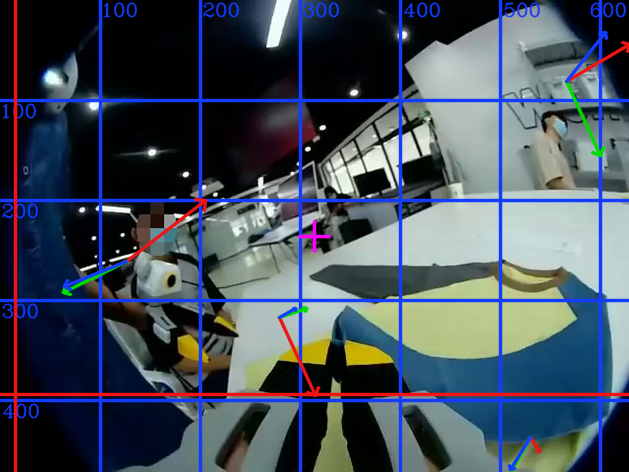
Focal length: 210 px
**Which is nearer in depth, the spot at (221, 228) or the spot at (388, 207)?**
The spot at (388, 207).

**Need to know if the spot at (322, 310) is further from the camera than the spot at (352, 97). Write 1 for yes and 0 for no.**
0

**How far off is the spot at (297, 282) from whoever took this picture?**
Approx. 593 mm.

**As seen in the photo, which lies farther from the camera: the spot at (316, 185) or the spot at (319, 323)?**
The spot at (316, 185).

